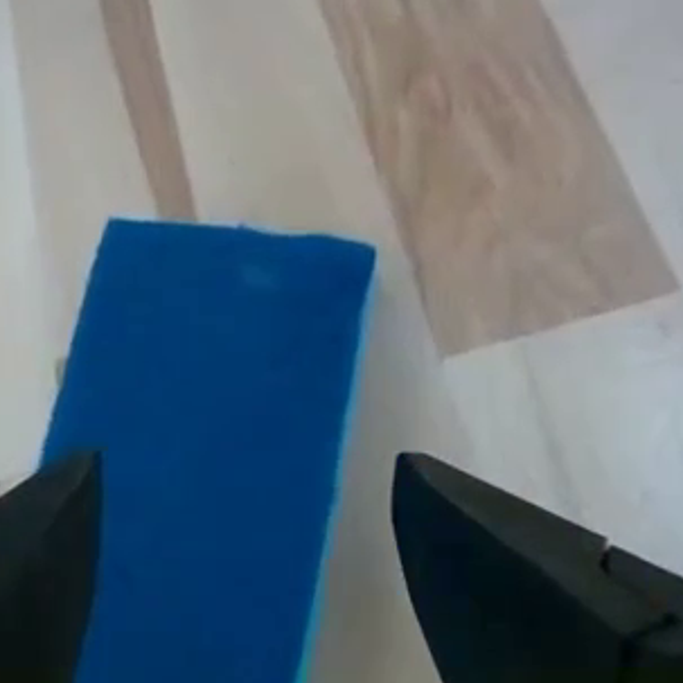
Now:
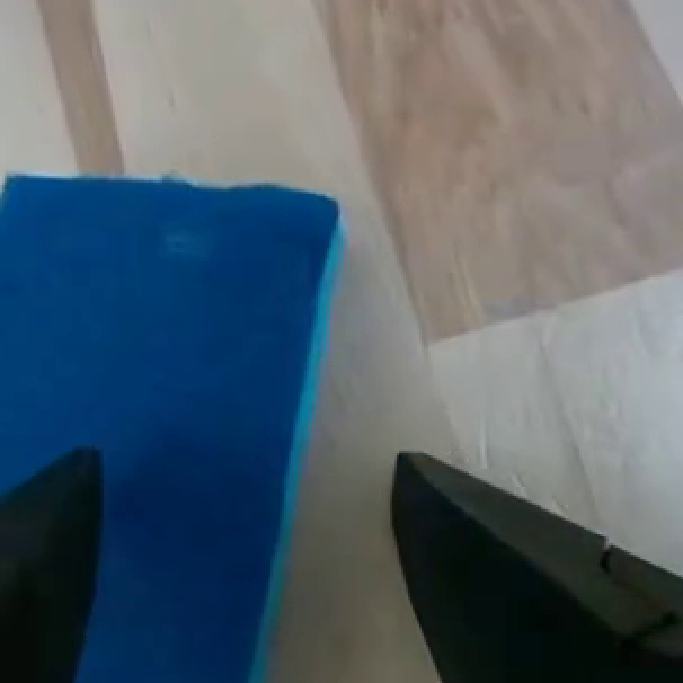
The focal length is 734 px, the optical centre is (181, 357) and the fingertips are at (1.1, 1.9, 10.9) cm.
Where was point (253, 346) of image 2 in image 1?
[310, 358]
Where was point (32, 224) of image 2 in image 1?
[130, 260]
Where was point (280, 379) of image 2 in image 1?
[331, 386]
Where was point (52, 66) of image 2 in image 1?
[134, 131]
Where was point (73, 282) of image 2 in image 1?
[164, 304]
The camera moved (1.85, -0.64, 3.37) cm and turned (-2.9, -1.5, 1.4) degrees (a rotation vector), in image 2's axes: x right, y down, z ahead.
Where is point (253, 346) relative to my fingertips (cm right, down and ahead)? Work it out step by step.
Same point in image 1: (310, 358)
Lens distortion: small
Corrected for the turn = (310, 358) rotated by (2.9, 1.5, -1.4) degrees = (330, 317)
Parallax in x = 330 - 253 = 77 px
Pixels from centre = 330 - 181 = 149 px
Depth = (focal length * move right - pixels from centre * move ahead) / parallax = (734 * 1.85 - 149 * 3.37) / 77 = (1357.9 - 502.13) / 77 = 855.77 / 77 = 11.1 cm
Right of the camera = (x - centre x) * depth / focal length = (253 - 181) * 11.1 / 734 = 1.1 cm
Down from the camera = (y - centre y) * depth / focal length = (346 - 357) * 11.1 / 734 = -0.2 cm
Offset = (right, down, depth) - fingertips = (1.1, -0.2, 11.1) - (1.1, 1.9, 10.9) = (0.0, -2.1, 0.2) cm
Between the fingers? no
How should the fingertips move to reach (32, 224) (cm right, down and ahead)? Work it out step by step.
Same point in image 1: (130, 260)
Lens distortion: small
Corrected for the turn = (130, 260) rotated by (2.9, 1.5, -1.4) degrees = (146, 223)
Parallax in x = 146 - 32 = 114 px
Pixels from centre = 146 - 181 = -35 px
Depth = (focal length * move right - pixels from centre * move ahead) / parallax = (734 * 1.85 - (-35) * 3.37) / 114 = (1357.9 - (-117.95)) / 114 = 1475.85 / 114 = 12.9 cm
Right of the camera = (x - centre x) * depth / focal length = (32 - 181) * 12.9 / 734 = -2.6 cm
Down from the camera = (y - centre y) * depth / focal length = (224 - 357) * 12.9 / 734 = -2.3 cm
Offset = (right, down, depth) - fingertips = (-2.6, -2.3, 12.9) - (1.1, 1.9, 10.9) = (-3.7, -4.2, 2.0) cm
Between the fingers? no
